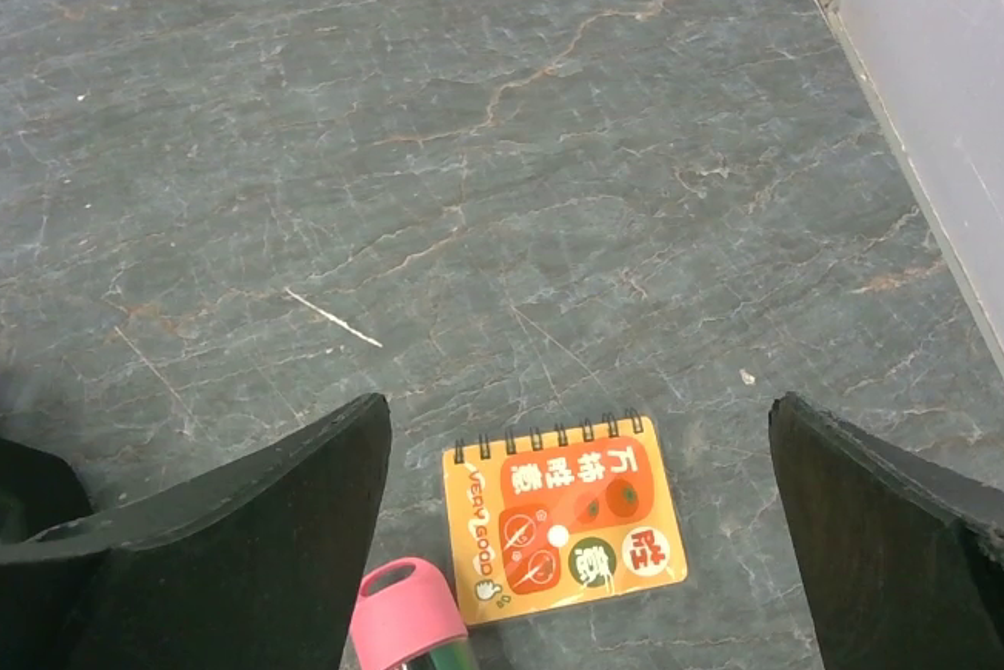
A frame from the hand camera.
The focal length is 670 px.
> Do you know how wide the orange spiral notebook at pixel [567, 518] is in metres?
0.105m
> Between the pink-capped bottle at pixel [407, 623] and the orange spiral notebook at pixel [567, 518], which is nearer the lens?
The pink-capped bottle
